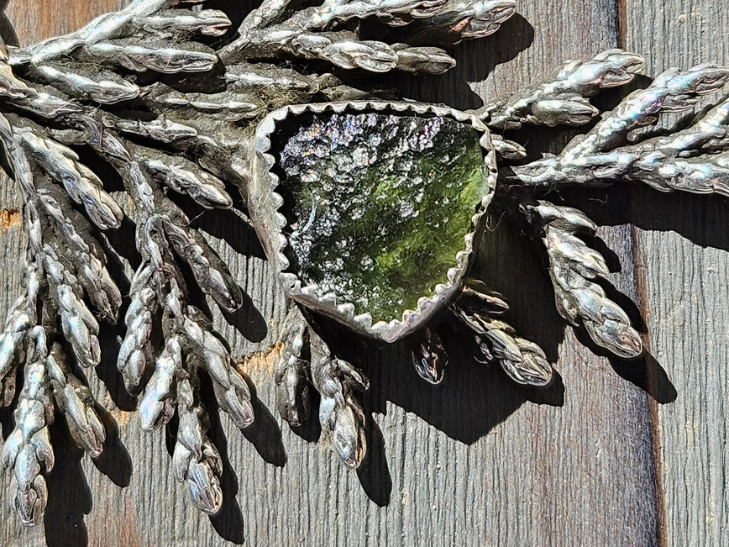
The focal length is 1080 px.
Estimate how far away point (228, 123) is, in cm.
6.8
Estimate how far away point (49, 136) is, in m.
0.068
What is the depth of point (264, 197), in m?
0.064
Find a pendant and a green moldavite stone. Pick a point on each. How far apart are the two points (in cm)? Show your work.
Pendant: at (322, 183), depth ≈ 6.5 cm
Green moldavite stone: at (378, 204), depth ≈ 6.5 cm
Difference across the image ≈ 0.4 cm
Depth difference = 6.5 − 6.5 = 0.0 cm
Straight-line distance = √(difference across the image² + depth difference²) = √(0.4² + 0.0²) = 0.4 cm
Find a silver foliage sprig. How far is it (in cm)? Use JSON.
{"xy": [348, 18], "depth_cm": 6.8}
